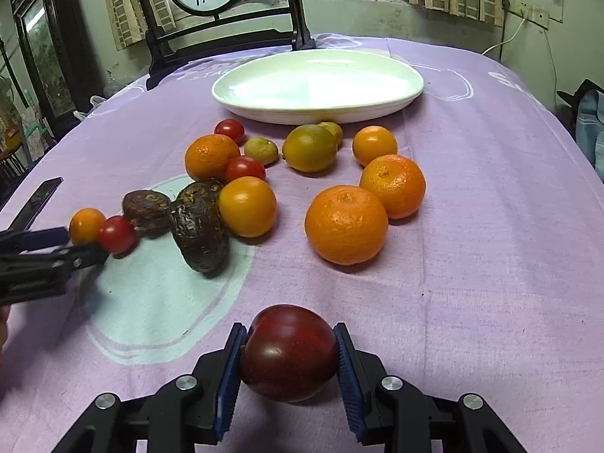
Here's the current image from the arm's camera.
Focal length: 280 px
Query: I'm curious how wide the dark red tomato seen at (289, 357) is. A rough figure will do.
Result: 3 cm
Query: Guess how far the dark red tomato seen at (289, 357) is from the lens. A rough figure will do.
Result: 9 cm
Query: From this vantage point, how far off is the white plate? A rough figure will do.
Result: 31 cm
